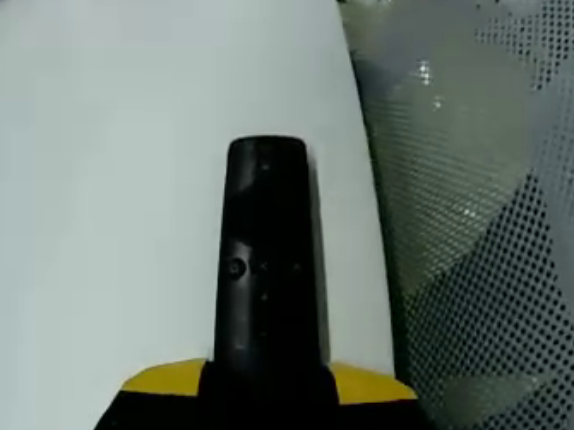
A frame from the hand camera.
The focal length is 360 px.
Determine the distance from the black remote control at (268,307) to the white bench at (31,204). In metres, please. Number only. 0.143
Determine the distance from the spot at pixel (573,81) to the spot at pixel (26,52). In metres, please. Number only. 0.378
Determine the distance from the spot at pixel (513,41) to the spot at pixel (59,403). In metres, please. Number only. 0.257
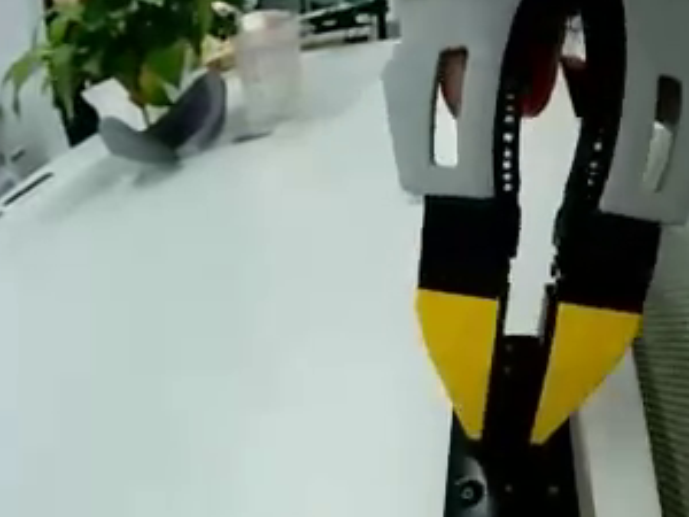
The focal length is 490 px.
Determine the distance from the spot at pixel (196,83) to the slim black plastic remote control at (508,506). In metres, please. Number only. 0.599
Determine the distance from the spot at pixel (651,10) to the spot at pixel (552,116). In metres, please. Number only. 0.409
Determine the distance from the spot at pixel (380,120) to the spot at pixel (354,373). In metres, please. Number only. 0.392
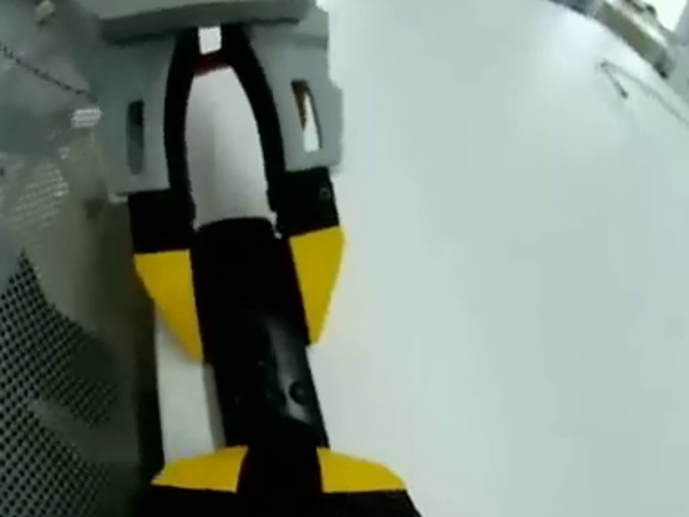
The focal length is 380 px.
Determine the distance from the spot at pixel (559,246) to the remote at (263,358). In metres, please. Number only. 0.199
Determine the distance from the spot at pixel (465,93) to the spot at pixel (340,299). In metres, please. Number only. 0.234
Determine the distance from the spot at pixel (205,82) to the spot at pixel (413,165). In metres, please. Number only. 0.163
